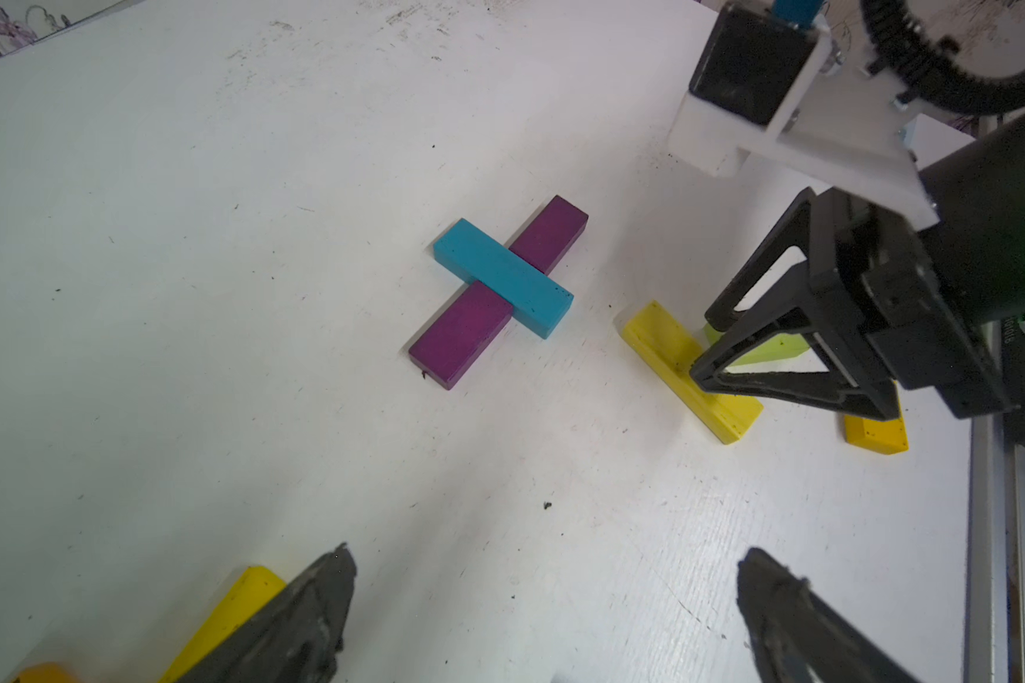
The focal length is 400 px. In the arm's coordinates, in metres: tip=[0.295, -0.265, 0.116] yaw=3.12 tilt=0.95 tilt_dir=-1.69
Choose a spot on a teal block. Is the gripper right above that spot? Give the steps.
Teal block: at (466, 250)
Going straight down, the gripper lands at: (515, 567)
Gap right in the image ≈ -0.038 m
Gap up in the image ≈ 0.165 m
Image right, in the arm's axes = (cos(yaw), sin(yaw)) = (cos(3.12), sin(3.12)) = (-1.000, 0.022)
Image up, in the arm's axes = (-sin(yaw), cos(yaw)) = (-0.022, -1.000)
Move = gap right × image right + gap up × image up = -0.038 × (-1.000, 0.022) + 0.165 × (-0.022, -1.000) = (0.034, -0.166) m
New position = tip + move = (0.295, -0.265) + (0.034, -0.166) = (0.329, -0.431) m
Length of the move = √(0.034² + (-0.166)²) = 0.169 m
Lined up (within 0.02 m)? 0.169 ≥ 0.02, so no
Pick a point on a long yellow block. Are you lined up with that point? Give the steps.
Long yellow block: at (658, 338)
Going straight down, the gripper lands at: (515, 567)
Gap right in the image ≈ 0.083 m
Gap up in the image ≈ 0.117 m
Image right, in the arm's axes = (cos(yaw), sin(yaw)) = (cos(3.12), sin(3.12)) = (-1.000, 0.022)
Image up, in the arm's axes = (-sin(yaw), cos(yaw)) = (-0.022, -1.000)
Move = gap right × image right + gap up × image up = 0.083 × (-1.000, 0.022) + 0.117 × (-0.022, -1.000) = (-0.086, -0.115) m
New position = tip + move = (0.295, -0.265) + (-0.086, -0.115) = (0.209, -0.380) m
Length of the move = √((-0.086)² + (-0.115)²) = 0.144 m
Lined up (within 0.02 m)? 0.144 ≥ 0.02, so no
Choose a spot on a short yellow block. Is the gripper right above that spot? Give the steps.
Short yellow block: at (877, 435)
Going straight down, the gripper lands at: (515, 567)
Gap right in the image ≈ 0.216 m
Gap up in the image ≈ 0.065 m
Image right, in the arm's axes = (cos(yaw), sin(yaw)) = (cos(3.12), sin(3.12)) = (-1.000, 0.022)
Image up, in the arm's axes = (-sin(yaw), cos(yaw)) = (-0.022, -1.000)
Move = gap right × image right + gap up × image up = 0.216 × (-1.000, 0.022) + 0.065 × (-0.022, -1.000) = (-0.217, -0.060) m
New position = tip + move = (0.295, -0.265) + (-0.217, -0.060) = (0.078, -0.325) m
Length of the move = √((-0.217)² + (-0.060)²) = 0.225 m
Lined up (within 0.02 m)? 0.225 ≥ 0.02, so no
